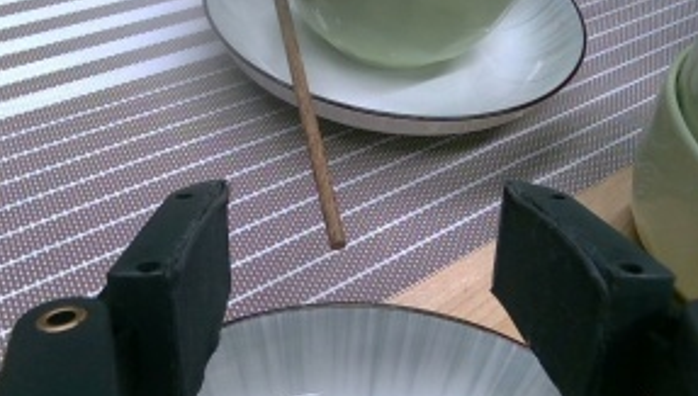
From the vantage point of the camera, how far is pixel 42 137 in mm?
213

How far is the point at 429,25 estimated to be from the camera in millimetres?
210

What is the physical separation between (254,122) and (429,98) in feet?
0.26

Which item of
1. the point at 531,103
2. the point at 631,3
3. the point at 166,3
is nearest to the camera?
the point at 531,103

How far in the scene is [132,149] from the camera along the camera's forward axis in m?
0.21

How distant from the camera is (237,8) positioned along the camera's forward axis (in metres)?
0.26

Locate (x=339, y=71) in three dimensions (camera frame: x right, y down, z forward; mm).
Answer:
(-5, -60, 249)

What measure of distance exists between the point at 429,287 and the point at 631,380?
11.7cm

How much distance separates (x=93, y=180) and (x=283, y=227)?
7.8 cm

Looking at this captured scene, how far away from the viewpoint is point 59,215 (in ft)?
0.62

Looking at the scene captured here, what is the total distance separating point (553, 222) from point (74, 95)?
0.716 feet

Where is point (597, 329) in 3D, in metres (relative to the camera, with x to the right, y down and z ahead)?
(0.033, 0.018, 0.073)

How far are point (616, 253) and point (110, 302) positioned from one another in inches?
2.74

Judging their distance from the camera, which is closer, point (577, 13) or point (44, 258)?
point (44, 258)

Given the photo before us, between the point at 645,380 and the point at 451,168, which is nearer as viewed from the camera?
the point at 645,380

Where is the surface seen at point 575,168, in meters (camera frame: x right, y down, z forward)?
(0.099, -0.013, 0.237)

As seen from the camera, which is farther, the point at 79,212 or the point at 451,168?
the point at 451,168

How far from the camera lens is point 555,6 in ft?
0.89

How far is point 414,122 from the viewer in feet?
0.66

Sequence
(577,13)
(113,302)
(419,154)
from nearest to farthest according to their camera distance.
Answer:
(113,302) < (419,154) < (577,13)

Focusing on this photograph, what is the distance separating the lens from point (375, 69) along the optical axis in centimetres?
25.0

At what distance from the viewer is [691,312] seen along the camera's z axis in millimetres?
68

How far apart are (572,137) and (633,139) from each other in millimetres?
29
